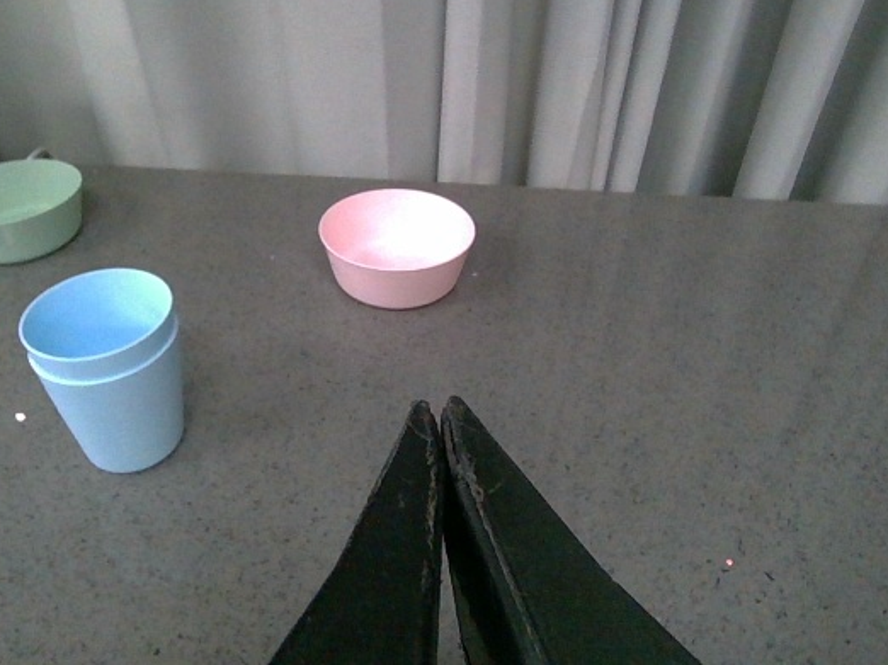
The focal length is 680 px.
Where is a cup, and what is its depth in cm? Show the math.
Position in the image: (102, 325)
Endpoints: (80, 274), (149, 466)
Span in the image = sqrt((149 - 80)**2 + (466 - 274)**2) = 204 px
Real span ~ 11.6 cm
Distance = focal length * real span / span in the image = 680 * 11.6 / 204 = 38.7 cm
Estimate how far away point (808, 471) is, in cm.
38.9
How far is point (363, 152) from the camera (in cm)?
69.0
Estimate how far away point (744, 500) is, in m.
0.372
